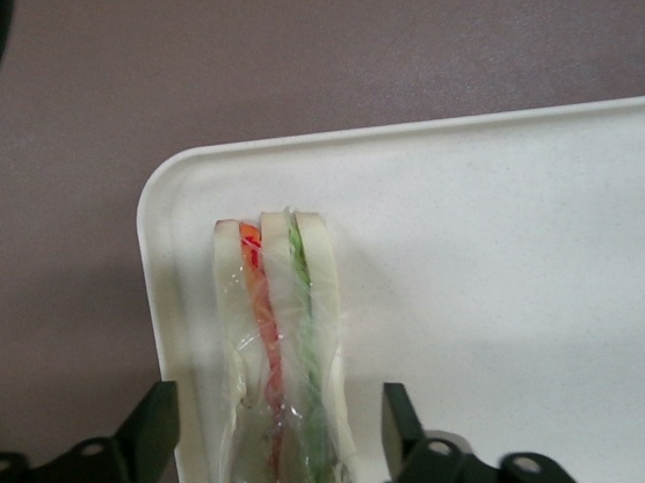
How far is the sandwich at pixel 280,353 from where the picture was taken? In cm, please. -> 15.9 cm
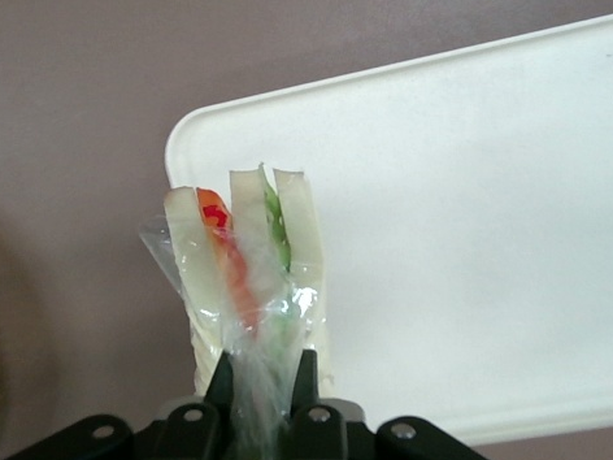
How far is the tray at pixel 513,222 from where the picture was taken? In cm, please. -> 32.5 cm
